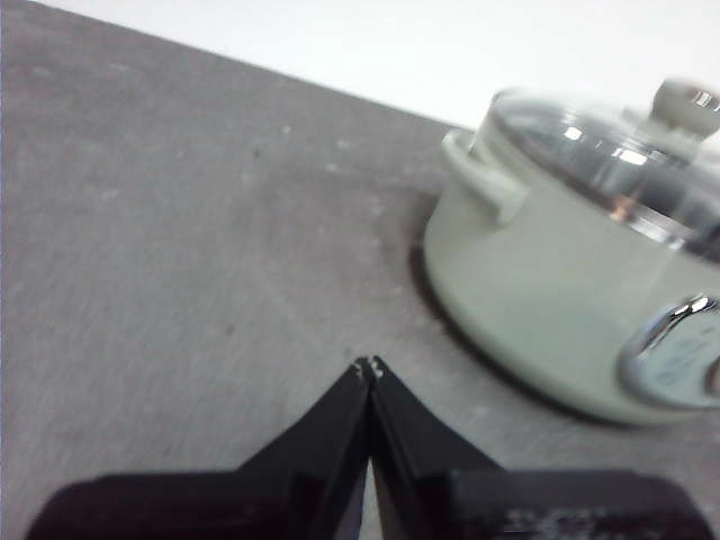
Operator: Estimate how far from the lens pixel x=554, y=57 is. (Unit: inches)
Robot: 30.8 in
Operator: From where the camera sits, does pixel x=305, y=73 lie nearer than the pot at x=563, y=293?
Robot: No
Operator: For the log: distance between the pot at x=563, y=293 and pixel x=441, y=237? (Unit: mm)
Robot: 103 mm
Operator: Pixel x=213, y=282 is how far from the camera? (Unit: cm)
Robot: 32.9 cm
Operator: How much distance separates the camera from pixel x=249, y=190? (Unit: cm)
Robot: 44.0 cm
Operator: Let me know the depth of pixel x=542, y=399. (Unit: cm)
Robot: 34.0 cm
